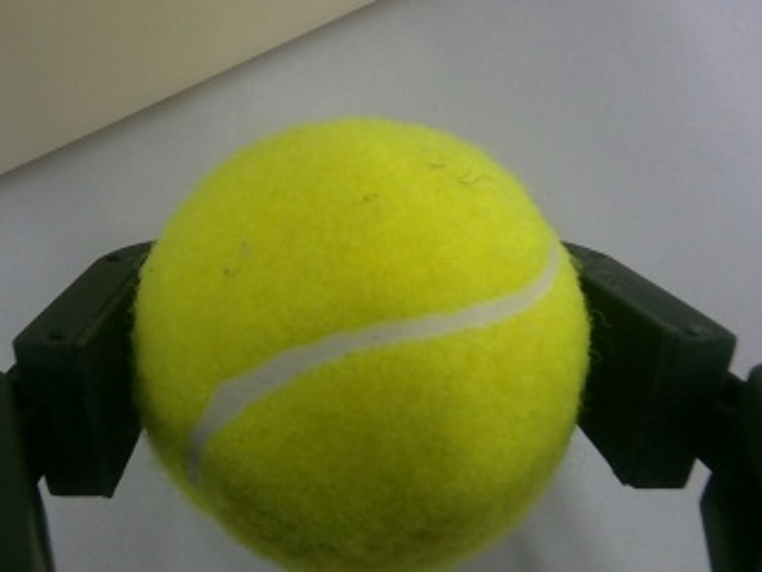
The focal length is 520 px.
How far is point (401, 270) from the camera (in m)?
0.06
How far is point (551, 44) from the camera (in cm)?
12.5
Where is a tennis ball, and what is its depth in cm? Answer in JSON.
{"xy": [363, 327], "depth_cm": 6.0}
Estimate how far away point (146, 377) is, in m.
0.07
